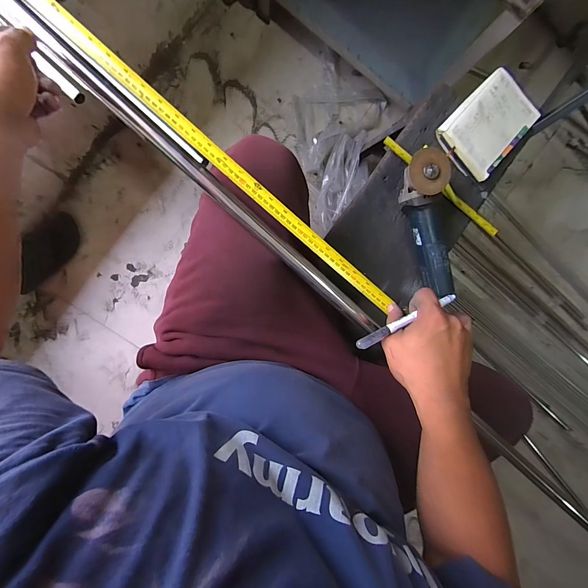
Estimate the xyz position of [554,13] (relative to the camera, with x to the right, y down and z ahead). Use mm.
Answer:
(928, -1000, 1079)

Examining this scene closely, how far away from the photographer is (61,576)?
0.151 meters

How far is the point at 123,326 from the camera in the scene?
1005 mm

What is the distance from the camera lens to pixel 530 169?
1.153 m

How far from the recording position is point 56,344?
0.981 metres

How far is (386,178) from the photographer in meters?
0.671

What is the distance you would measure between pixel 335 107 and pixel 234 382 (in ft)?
3.370

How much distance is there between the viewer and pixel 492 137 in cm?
66.3

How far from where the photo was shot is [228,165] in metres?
0.393

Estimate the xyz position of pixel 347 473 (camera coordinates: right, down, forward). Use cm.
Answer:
(5.7, 19.3, 32.5)

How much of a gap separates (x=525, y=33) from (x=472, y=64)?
0.859 m

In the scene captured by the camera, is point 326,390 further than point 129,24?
No

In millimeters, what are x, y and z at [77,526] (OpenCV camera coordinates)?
(-122, 131, 170)

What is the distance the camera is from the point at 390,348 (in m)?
0.374

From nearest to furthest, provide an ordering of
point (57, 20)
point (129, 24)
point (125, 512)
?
point (125, 512), point (57, 20), point (129, 24)

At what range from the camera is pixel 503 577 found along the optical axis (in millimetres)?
324

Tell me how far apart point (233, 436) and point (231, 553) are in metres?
0.104

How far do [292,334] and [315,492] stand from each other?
0.720ft

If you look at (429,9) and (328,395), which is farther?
(429,9)

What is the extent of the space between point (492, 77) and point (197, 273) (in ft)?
2.512

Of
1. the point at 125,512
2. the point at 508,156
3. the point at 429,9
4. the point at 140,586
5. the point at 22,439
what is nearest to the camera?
the point at 140,586

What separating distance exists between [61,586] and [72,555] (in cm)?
1.3

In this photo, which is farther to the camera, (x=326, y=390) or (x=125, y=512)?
(x=326, y=390)
